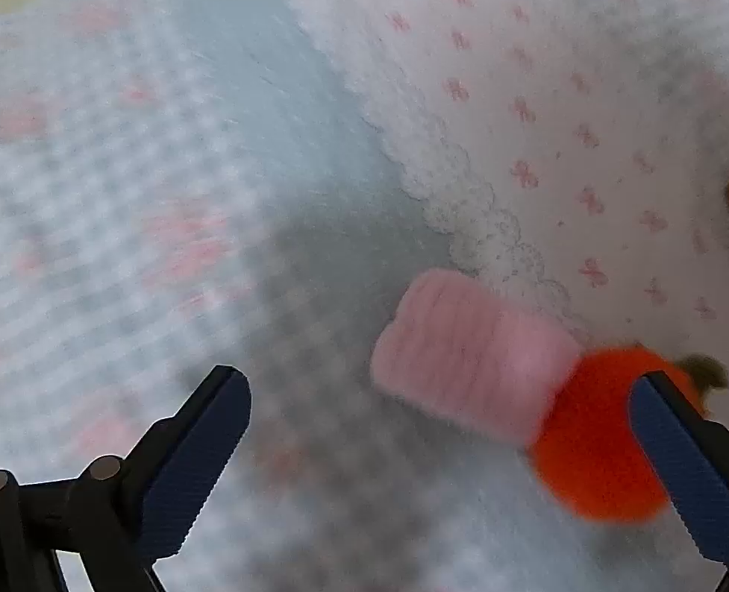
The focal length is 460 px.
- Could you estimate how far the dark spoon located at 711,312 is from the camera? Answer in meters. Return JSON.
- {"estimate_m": null}
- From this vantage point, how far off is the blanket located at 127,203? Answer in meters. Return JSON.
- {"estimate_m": 0.210}
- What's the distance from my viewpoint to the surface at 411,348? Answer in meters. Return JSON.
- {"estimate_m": 0.158}
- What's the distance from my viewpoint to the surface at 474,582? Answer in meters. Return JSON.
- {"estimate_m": 0.175}
